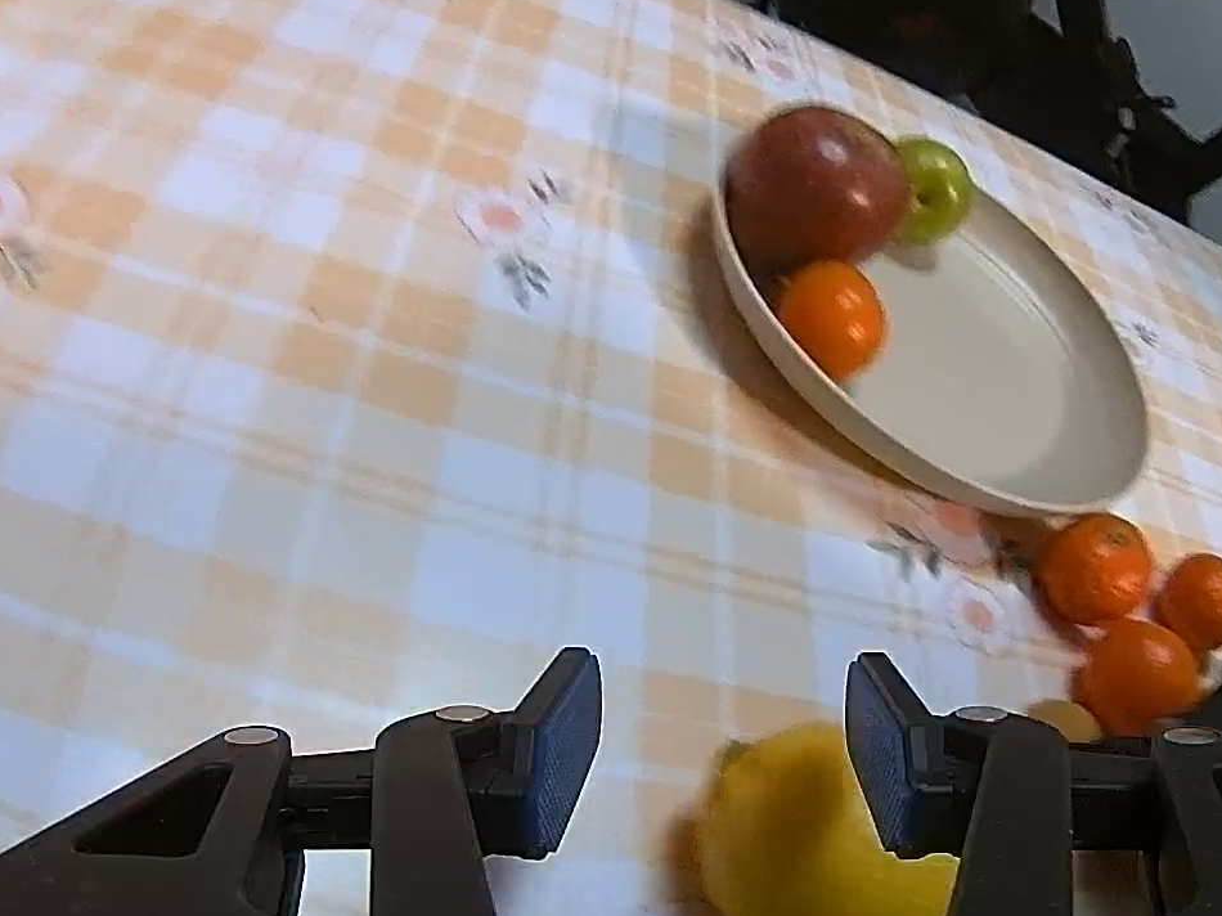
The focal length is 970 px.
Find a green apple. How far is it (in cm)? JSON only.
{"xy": [943, 192], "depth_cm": 37.3}
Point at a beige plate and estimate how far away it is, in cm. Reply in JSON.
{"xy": [1000, 395], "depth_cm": 36.2}
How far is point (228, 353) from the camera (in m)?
0.224
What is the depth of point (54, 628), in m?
0.163
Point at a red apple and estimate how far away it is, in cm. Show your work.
Pixel: (814, 187)
Opposite edges: (802, 105), (828, 259)
Apparent size = √((828 − 802)² + (259 − 105)²) = 156 px
Actual size ≈ 5.3 cm
Depth = focal length × actual size ÷ apparent size = 970 × 5.3 ÷ 156 = 33.0 cm
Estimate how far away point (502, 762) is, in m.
0.100
